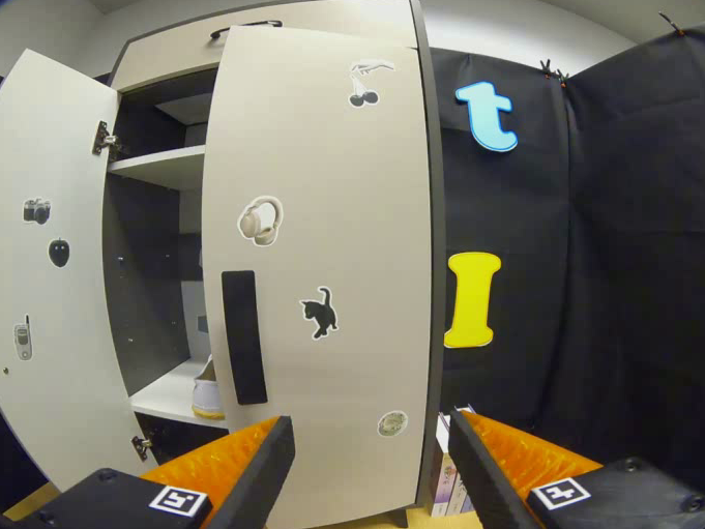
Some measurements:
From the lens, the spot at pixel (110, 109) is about 36.2 centimeters away.
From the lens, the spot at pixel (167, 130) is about 56.5 centimeters away.
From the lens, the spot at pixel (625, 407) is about 58.4 centimeters away.
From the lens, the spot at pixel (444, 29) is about 87.8 centimeters away.
